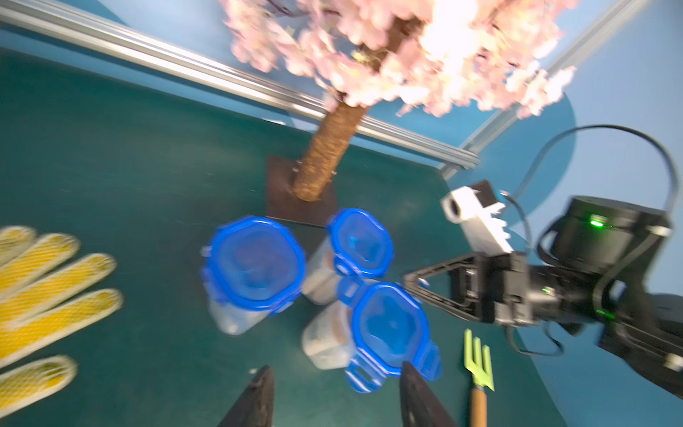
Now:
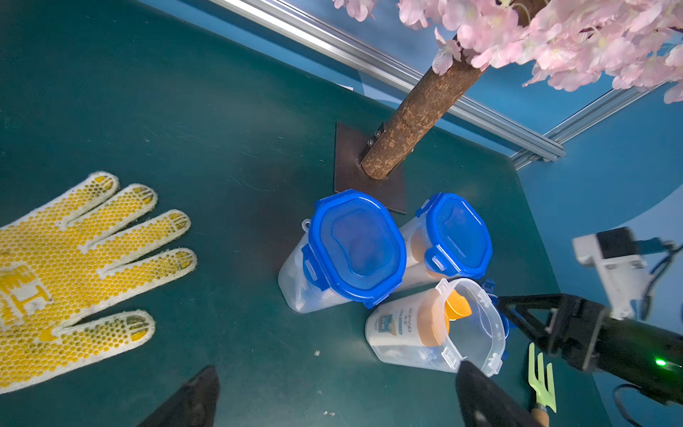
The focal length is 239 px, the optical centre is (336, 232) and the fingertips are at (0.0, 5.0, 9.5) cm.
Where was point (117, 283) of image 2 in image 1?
[30, 333]
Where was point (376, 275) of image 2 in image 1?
[275, 286]
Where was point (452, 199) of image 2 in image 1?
[354, 212]
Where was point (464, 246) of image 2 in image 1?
[365, 252]
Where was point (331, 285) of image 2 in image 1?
[229, 300]
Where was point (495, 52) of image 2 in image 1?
[362, 94]
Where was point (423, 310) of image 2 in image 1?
[336, 312]
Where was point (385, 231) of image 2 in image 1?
[284, 247]
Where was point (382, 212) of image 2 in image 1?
[282, 231]
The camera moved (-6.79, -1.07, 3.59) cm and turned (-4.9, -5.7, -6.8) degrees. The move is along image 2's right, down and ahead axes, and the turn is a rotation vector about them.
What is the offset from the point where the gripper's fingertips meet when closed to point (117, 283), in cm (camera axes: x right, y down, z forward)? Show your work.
Same point in image 1: (30, 333)
Lens distortion: small
With the camera's turn undone = (30, 333) rotated by (4.9, 5.7, 6.8) degrees = (85, 270)
Disparity in x = 85 - 117 = -32 px
Pixels from centre = 85 - 336 = -251 px
Depth = (focal length * move right - pixels from centre * move ahead) / disparity = (239 * (-6.79) - (-251) * 3.59) / (-32) = (-1622.81 - (-901.09)) / (-32) = -721.72 / (-32) = 22.6 cm
Right of the camera ~ -20.7 cm
Down from the camera ~ 4.4 cm
From the fingertips = (right, down, depth) - fingertips = (-20.7, 4.4, 22.6) - (0.0, 5.0, 9.5) = (-20.7, -0.6, 13.1) cm
Would closing now pinch that exact spot? no
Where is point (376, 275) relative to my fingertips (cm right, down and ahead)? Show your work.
Same point in image 1: (275, 286)
Lens distortion: small
With the camera's turn undone = (275, 286) rotated by (4.9, 5.7, 6.8) degrees = (296, 258)
Disparity in x = 296 - 376 = -80 px
Pixels from centre = 296 - 336 = -40 px
Depth = (focal length * move right - pixels from centre * move ahead) / disparity = (239 * (-6.79) - (-40) * 3.59) / (-80) = (-1622.81 - (-143.6)) / (-80) = -1479.21 / (-80) = 18.5 cm
Right of the camera ~ 3.1 cm
Down from the camera ~ 3.1 cm
From the fingertips = (right, down, depth) - fingertips = (3.1, 3.1, 18.5) - (0.0, 5.0, 9.5) = (3.1, -1.9, 9.0) cm
Would closing now pinch that exact spot? no
